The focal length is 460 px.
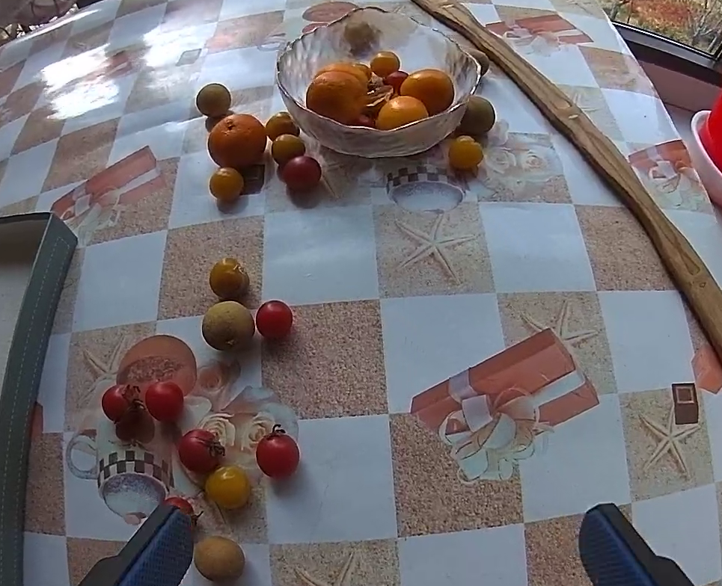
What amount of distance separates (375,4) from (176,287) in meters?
0.324

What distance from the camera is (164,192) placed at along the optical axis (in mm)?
295

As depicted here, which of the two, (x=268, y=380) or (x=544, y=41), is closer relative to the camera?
(x=268, y=380)

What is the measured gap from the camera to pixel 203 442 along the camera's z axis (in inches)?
8.13

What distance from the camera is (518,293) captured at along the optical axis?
25.5 centimetres

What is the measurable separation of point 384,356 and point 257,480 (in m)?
0.094

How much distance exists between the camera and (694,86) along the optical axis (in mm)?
998

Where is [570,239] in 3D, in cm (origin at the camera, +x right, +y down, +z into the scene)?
(13.1, -3.8, 26.9)

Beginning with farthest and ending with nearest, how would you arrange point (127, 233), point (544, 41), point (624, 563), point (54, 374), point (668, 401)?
point (544, 41)
point (127, 233)
point (54, 374)
point (668, 401)
point (624, 563)

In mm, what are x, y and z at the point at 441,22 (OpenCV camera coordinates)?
(68, -253, 367)

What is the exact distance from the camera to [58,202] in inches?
11.89

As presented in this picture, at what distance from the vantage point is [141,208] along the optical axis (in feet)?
0.954

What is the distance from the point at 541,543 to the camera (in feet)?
0.648

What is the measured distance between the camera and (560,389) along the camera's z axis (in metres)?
0.231

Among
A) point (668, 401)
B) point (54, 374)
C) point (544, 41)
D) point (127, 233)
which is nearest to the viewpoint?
point (668, 401)

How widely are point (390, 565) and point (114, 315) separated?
0.219 m

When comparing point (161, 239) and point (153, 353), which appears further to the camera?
point (161, 239)

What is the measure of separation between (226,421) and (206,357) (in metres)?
0.038

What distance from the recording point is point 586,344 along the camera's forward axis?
24.1 centimetres

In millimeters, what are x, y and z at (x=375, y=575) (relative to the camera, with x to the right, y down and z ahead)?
(6, 138, 196)

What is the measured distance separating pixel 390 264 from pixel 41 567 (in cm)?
28.9

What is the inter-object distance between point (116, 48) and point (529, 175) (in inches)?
16.54

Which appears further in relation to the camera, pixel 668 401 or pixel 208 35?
pixel 208 35
